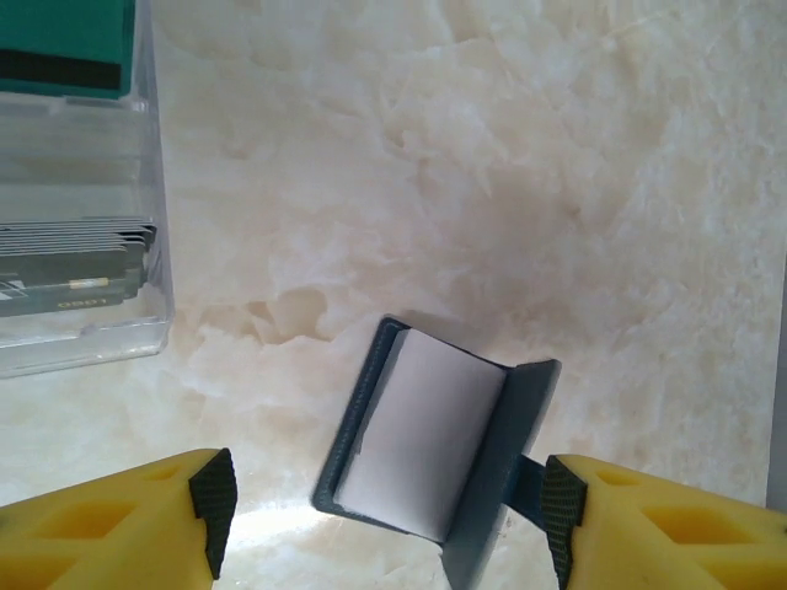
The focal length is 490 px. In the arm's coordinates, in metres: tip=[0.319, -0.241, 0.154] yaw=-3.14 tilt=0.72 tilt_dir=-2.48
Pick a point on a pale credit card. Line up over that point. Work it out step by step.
Pale credit card: at (424, 436)
Going straight down, the gripper lands at: (204, 366)
Offset right in the image: about 0.100 m
Offset up in the image: about -0.040 m
Image right, in the arm's axes = (cos(yaw), sin(yaw)) = (cos(-3.14), sin(-3.14)) = (-1.000, -0.002)
Image up, in the arm's axes = (-sin(yaw), cos(yaw)) = (0.002, -1.000)
Move = offset right * image right + offset up * image up = 0.100 * (-1.000, -0.002) + (-0.040) * (0.002, -1.000) = (-0.100, 0.040) m
New position = tip + move = (0.319, -0.241) + (-0.100, 0.040) = (0.219, -0.201) m
Length of the move = sqrt((-0.100)^2 + 0.040^2) = 0.108 m
Lined up to begin with (within 0.02 m)? 0.108 >= 0.02, so no
